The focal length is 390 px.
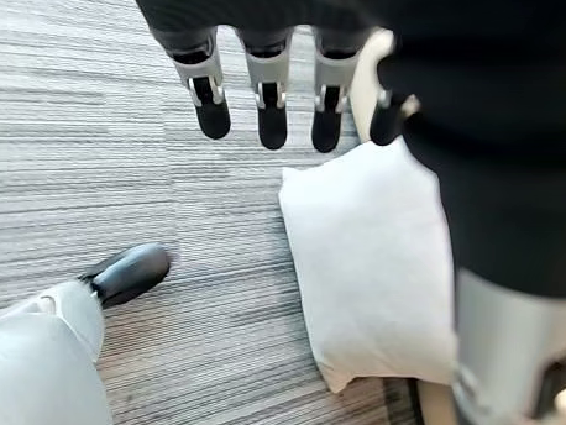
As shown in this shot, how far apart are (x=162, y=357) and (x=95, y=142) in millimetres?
364

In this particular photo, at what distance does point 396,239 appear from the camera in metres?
0.508

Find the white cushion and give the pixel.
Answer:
[372,256]

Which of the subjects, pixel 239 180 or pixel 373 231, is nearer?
pixel 373 231

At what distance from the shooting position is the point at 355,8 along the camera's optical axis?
0.218 ft

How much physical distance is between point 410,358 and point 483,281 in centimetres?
53.0

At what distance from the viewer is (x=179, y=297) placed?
674 millimetres

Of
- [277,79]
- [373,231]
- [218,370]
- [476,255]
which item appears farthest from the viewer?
[218,370]

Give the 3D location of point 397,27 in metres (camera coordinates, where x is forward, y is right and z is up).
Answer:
(0.060, 0.018, 0.030)

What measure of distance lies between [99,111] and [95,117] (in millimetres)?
12

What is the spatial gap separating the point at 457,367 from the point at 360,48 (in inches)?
3.50

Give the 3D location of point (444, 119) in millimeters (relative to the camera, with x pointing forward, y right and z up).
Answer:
(58, 25, 15)

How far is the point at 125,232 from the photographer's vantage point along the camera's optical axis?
2.187 feet

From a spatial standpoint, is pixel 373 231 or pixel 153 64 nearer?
pixel 373 231

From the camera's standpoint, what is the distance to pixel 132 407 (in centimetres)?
62.1

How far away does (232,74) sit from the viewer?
2.594 ft

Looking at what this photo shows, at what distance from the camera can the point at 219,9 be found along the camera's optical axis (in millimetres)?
83

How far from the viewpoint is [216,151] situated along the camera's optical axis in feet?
2.453
